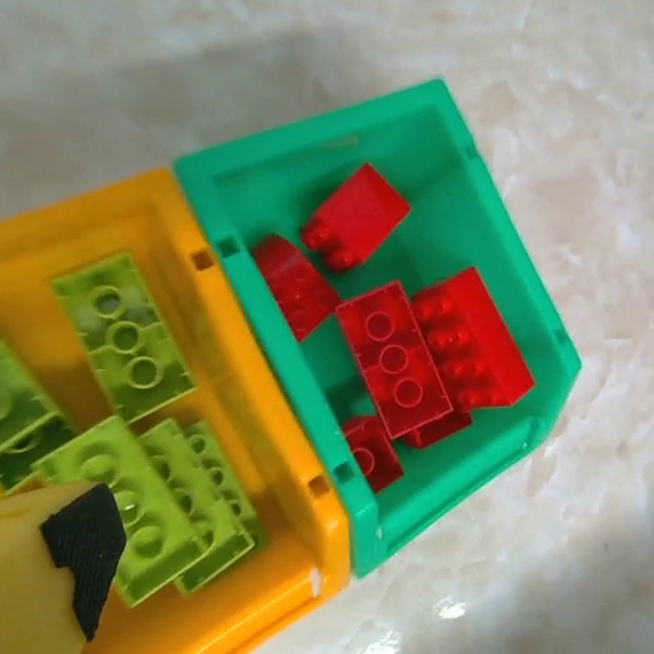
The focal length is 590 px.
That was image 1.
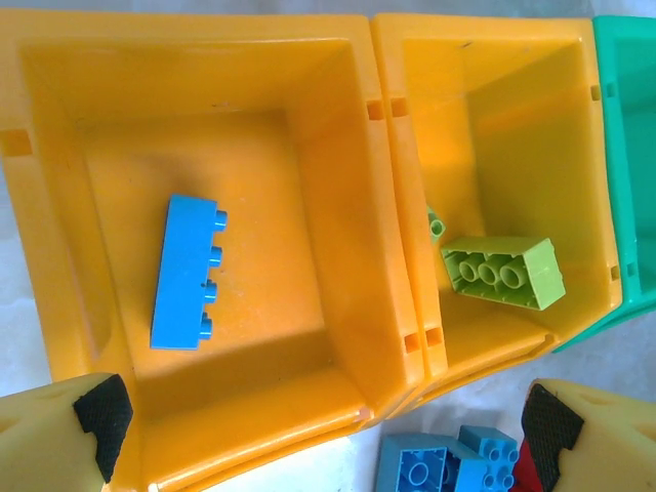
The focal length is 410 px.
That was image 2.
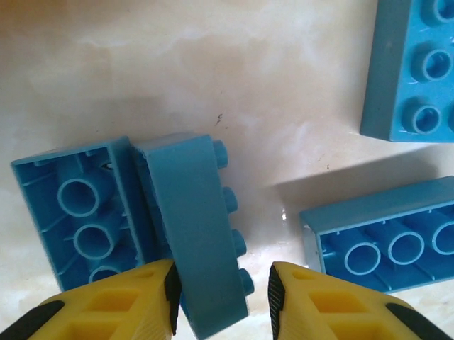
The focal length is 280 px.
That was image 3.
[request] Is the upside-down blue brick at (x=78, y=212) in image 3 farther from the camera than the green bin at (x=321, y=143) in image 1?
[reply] No
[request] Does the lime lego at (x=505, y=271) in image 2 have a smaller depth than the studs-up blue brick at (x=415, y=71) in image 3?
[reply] No
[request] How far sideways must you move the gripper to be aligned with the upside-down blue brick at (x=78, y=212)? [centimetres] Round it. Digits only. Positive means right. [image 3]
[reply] -5
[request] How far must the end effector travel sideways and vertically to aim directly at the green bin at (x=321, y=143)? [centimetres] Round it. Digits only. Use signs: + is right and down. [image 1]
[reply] [-3, -3]
